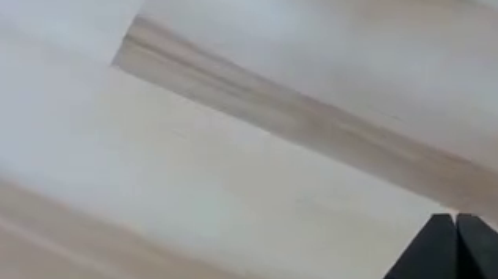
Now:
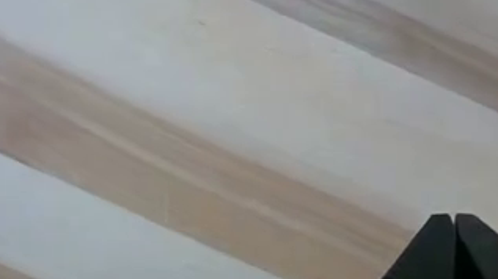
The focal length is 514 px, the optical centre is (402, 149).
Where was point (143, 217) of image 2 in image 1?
out of view
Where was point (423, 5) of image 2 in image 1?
[329, 88]
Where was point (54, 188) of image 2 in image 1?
out of view
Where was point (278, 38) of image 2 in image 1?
[188, 122]
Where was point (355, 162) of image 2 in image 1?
[265, 241]
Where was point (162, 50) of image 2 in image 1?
[67, 137]
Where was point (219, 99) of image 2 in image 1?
[126, 184]
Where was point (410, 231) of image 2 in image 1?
out of view
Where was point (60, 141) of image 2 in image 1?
out of view
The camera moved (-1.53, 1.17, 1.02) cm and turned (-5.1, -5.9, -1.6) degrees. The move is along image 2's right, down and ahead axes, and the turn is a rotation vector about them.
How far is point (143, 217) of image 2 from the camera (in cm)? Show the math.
Match in image 1: out of view, so can't triangulate
Estimated depth ≈ 18.9 cm
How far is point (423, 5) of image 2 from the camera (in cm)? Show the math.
Match in image 1: (329, 88)
Lens distortion: small
With the camera's turn undone = (329, 88) rotated by (5.1, 5.9, 1.6) degrees = (384, 40)
Disparity in x = 384 - 423 = -39 px
Pixels from centre = 384 - 402 = -18 px
Depth = (focal length * move right - pixels from centre * move ahead) / disparity = (514 * (-1.53) - (-18) * 1.02) / (-39) = (-786.42 - (-18.36)) / (-39) = -768.06 / (-39) = 19.7 cm
